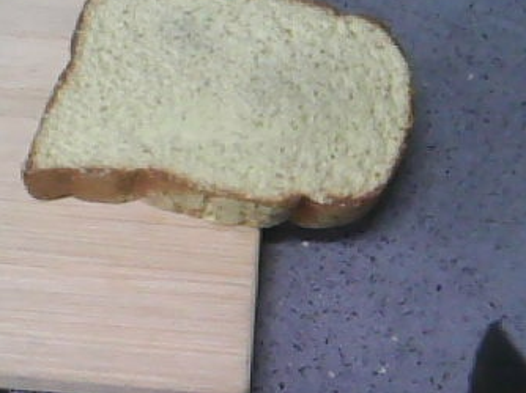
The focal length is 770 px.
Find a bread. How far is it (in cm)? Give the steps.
Location: (216, 101)
Edge pixels: (60, 78), (406, 137)
Size in pixels = √((406 − 60)² + (137 − 78)²) = 351 px
Real size ≈ 13.8 cm
Depth = focal length × real size / size in pixels = 770 × 13.8 / 351 = 30.3 cm
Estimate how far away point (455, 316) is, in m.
0.295
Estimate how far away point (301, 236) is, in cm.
31.2
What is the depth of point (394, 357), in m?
0.286
